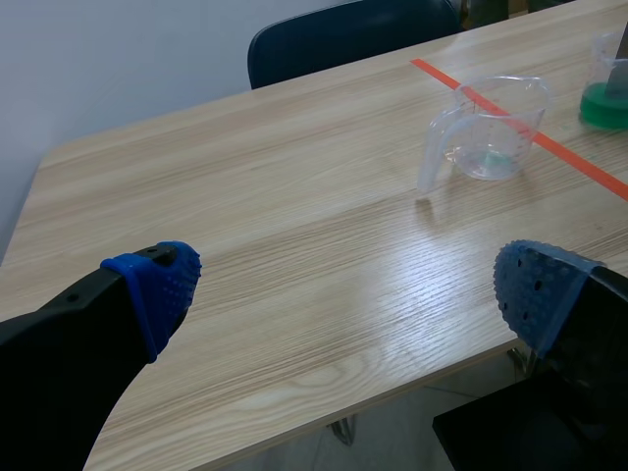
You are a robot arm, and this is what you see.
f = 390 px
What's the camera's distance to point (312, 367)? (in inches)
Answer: 11.9
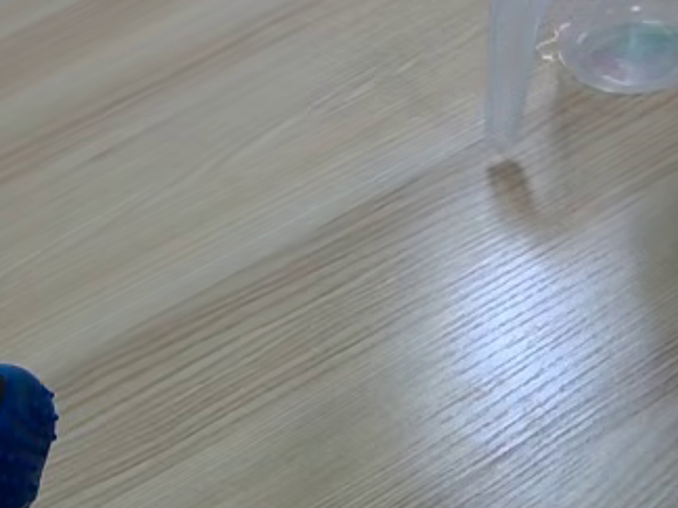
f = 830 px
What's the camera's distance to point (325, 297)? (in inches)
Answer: 14.5
